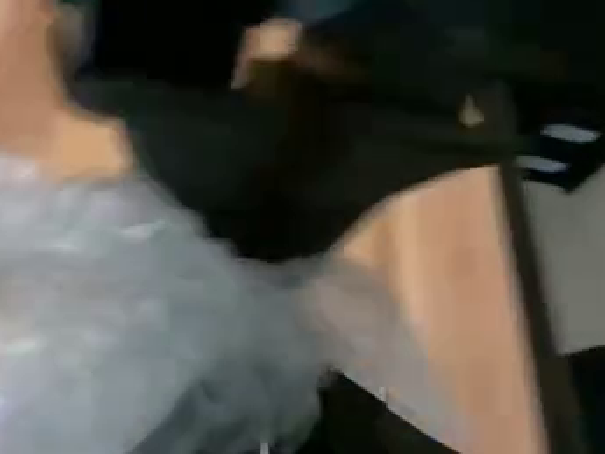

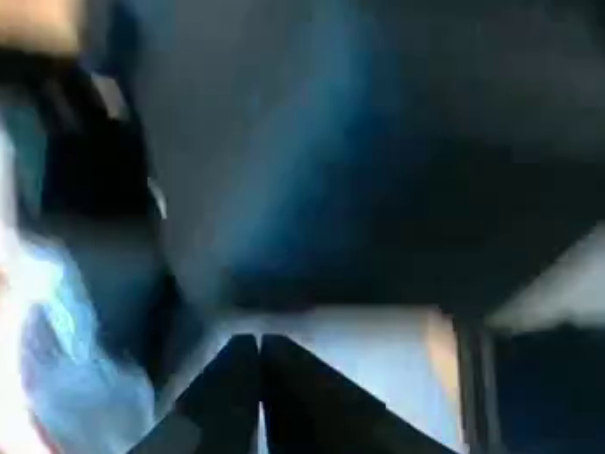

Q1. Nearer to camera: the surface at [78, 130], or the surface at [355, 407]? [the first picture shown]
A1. The surface at [355, 407].

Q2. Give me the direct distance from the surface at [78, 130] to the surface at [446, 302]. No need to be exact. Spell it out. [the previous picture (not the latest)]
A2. Twenty-two centimetres.

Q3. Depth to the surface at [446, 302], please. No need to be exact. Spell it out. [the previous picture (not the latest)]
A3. Thirty-two centimetres.

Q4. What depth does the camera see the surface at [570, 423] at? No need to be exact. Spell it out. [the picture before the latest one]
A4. Thirty centimetres.

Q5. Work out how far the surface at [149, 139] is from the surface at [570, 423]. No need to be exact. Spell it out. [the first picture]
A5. Twenty-seven centimetres.

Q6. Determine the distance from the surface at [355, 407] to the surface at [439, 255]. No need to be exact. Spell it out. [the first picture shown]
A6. Twenty-seven centimetres.

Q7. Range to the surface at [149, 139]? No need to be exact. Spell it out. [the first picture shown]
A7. Ten centimetres.

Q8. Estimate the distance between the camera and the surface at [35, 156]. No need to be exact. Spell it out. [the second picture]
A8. Thirteen centimetres.

